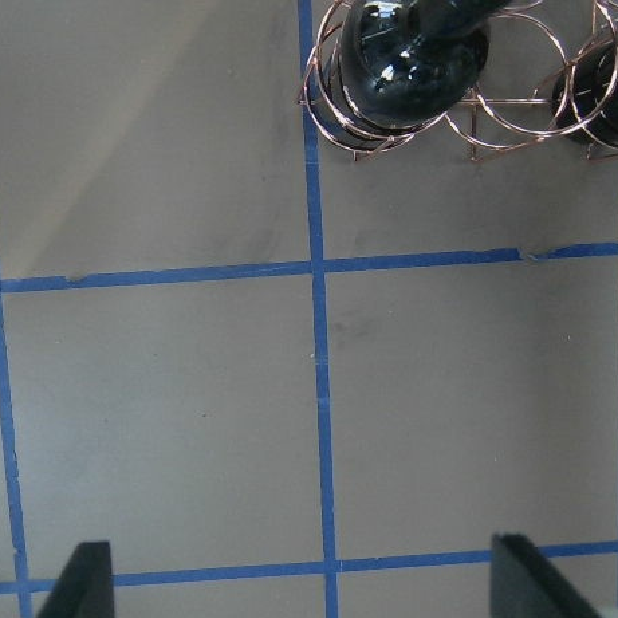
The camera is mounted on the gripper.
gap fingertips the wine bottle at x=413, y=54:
8.8 inches
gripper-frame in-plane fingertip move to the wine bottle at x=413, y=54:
2.4 inches to the right, then 6.6 inches up
